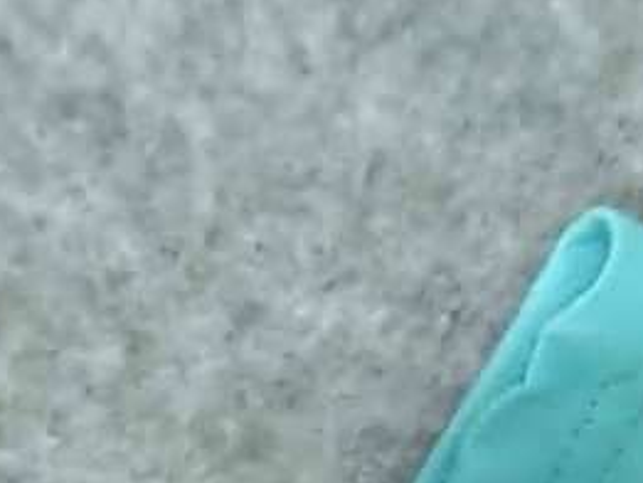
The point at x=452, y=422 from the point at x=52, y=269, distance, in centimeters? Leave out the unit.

5

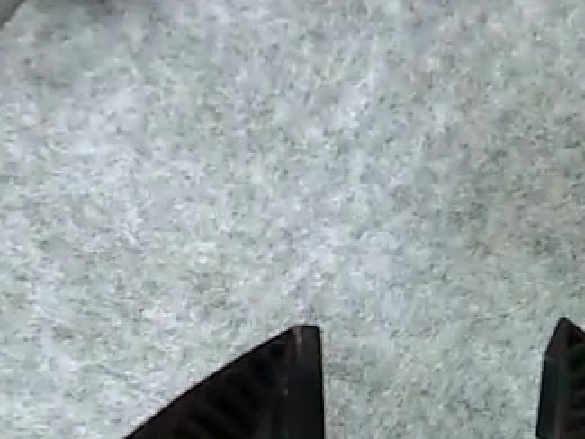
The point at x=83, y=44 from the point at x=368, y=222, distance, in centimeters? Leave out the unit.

7

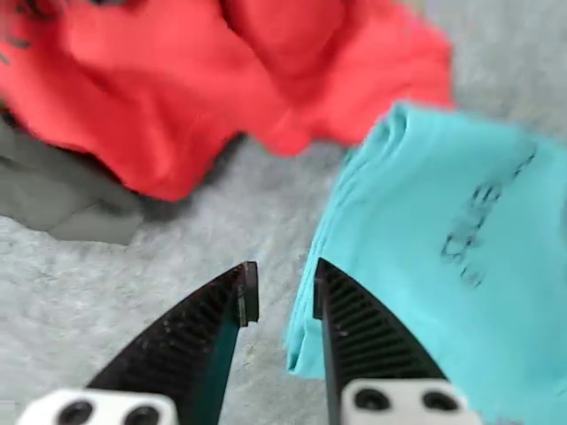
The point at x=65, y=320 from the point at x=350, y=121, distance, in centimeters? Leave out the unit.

18

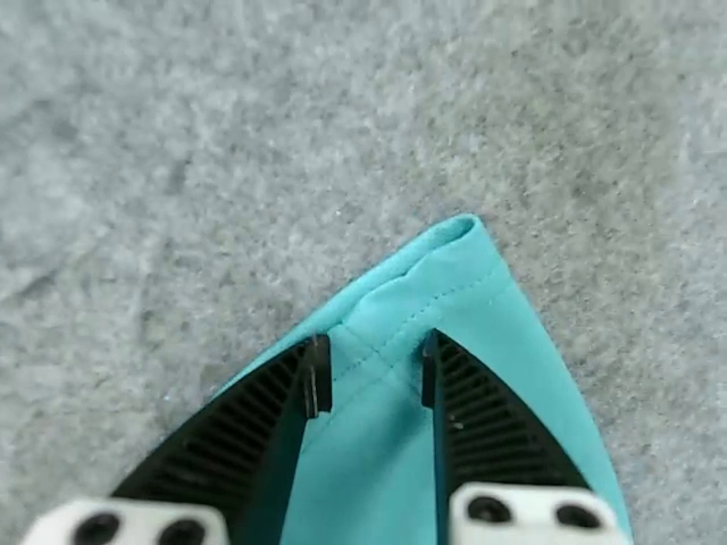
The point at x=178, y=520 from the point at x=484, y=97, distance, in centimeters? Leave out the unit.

10

